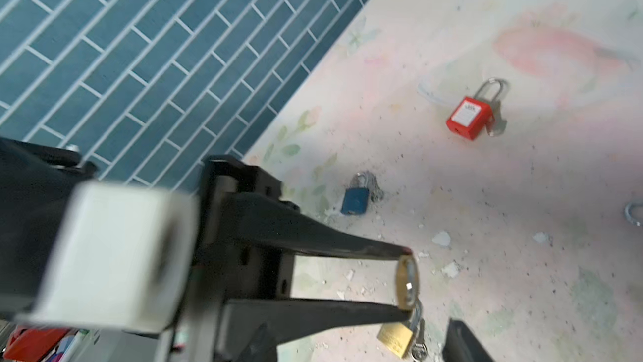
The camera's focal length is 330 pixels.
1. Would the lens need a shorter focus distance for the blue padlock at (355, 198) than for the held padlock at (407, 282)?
no
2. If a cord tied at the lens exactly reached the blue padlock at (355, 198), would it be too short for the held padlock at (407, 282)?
no
